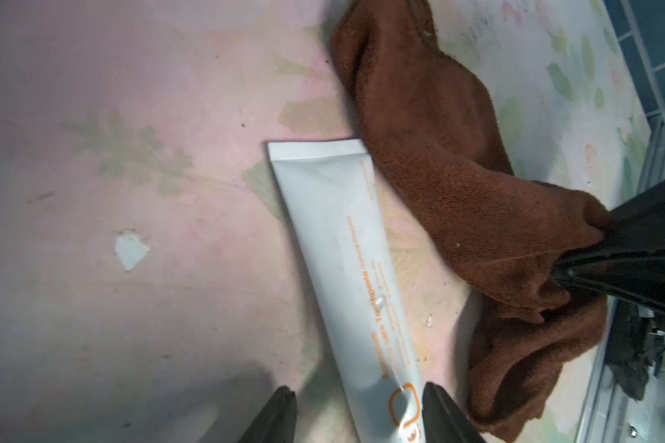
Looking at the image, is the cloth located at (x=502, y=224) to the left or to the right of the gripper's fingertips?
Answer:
Right
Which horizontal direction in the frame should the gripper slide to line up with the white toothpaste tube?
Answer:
Left
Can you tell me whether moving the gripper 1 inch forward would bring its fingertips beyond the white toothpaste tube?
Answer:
No
